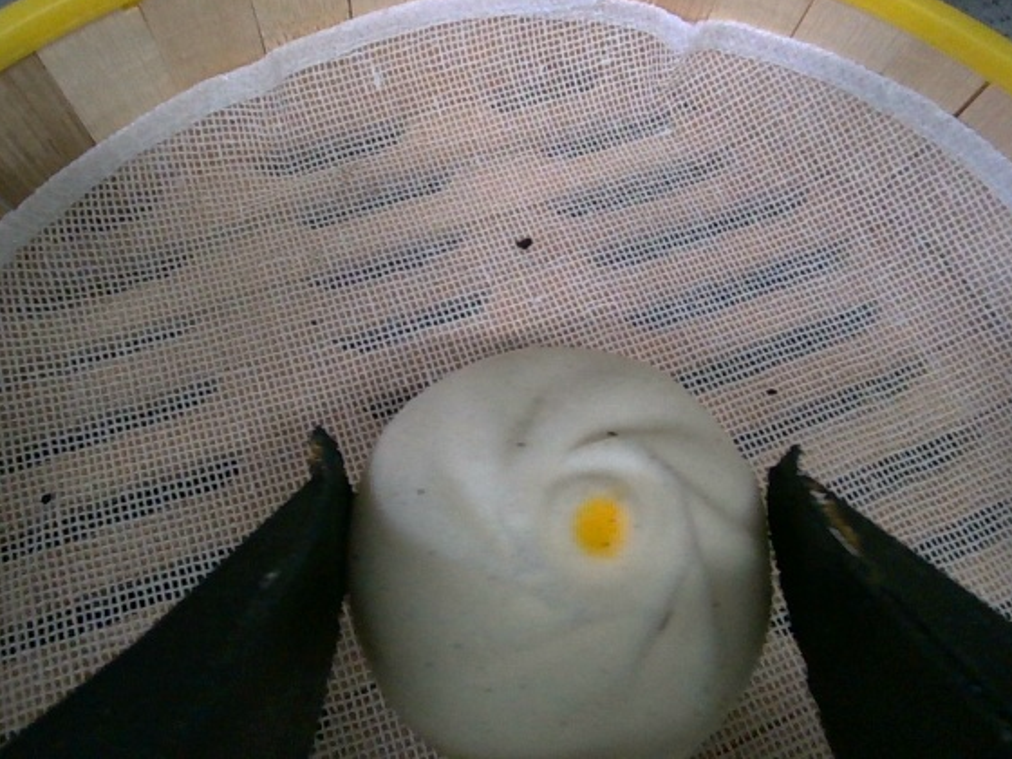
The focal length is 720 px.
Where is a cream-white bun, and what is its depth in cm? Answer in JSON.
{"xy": [553, 553], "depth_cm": 7.6}
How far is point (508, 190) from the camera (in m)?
0.141
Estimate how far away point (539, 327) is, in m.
0.129
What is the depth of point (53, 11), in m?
0.104
